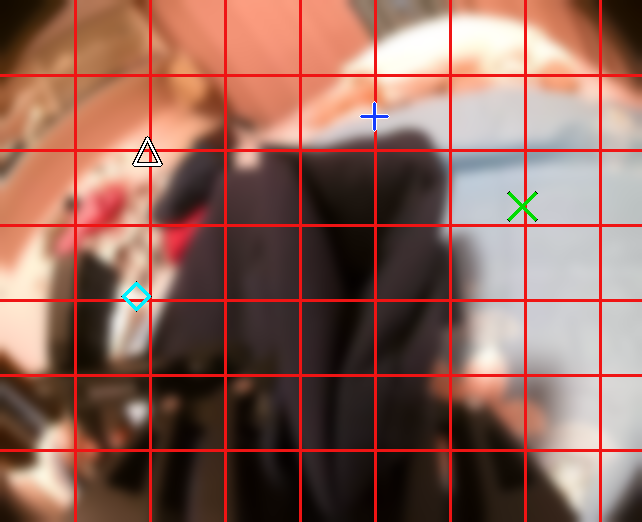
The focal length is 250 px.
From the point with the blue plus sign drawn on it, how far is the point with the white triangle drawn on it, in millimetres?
1277 millimetres
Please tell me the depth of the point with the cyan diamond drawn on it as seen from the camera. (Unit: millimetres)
573 millimetres
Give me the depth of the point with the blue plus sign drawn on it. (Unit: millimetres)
320 millimetres
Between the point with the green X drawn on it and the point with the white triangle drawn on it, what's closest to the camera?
the point with the green X drawn on it
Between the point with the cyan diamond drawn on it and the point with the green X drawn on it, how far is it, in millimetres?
848 millimetres
